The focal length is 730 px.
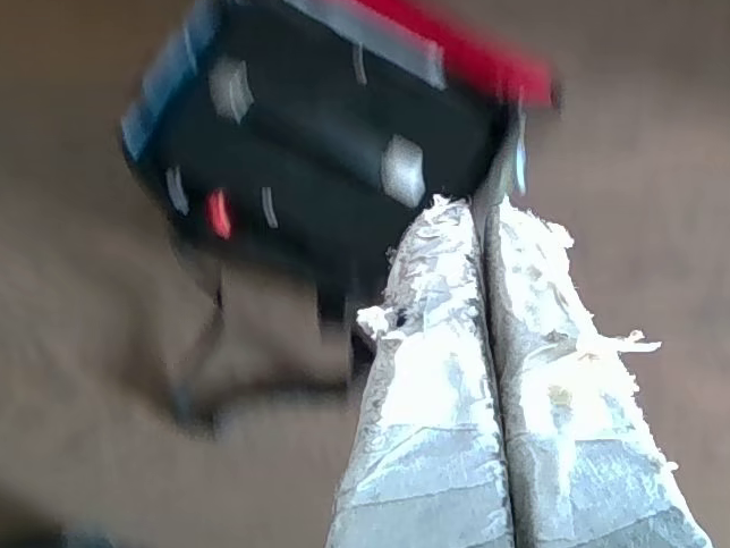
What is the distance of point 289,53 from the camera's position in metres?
0.639

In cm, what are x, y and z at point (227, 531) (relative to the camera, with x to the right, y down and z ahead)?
(-12.5, 23.7, 68.1)

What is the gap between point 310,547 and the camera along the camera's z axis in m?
0.666

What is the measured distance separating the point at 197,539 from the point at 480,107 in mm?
463

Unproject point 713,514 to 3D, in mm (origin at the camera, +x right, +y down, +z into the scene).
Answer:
(310, 214, 626)

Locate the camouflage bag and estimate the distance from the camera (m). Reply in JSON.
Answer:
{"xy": [322, 133], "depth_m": 0.608}

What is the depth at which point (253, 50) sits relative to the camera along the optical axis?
0.643m

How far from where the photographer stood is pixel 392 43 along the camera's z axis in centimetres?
63.2

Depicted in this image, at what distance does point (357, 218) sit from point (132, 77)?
38.1 centimetres

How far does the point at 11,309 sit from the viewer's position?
30.18 inches

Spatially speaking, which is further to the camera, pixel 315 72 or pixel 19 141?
pixel 19 141

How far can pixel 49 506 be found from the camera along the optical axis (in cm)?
70.8

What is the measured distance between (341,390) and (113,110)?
0.400 metres

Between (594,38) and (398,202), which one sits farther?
(594,38)

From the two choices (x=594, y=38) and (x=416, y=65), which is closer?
(x=416, y=65)

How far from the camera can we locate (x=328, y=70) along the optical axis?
63.0cm

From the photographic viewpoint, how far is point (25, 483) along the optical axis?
71.7 cm

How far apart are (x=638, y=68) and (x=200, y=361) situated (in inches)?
21.26
